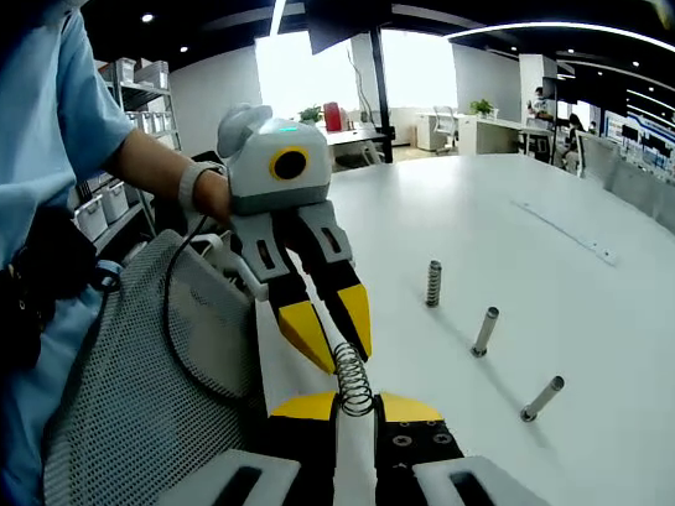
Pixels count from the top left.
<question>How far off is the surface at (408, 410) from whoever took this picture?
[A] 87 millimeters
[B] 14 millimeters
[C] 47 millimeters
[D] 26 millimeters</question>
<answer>A</answer>
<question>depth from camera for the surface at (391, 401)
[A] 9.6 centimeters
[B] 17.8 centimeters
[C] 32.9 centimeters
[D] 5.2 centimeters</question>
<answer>A</answer>
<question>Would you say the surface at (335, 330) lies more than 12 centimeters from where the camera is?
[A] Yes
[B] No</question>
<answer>A</answer>
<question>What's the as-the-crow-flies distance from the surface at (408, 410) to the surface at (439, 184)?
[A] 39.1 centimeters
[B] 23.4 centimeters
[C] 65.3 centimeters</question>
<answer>C</answer>
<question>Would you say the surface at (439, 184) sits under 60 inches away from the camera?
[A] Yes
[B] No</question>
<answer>A</answer>
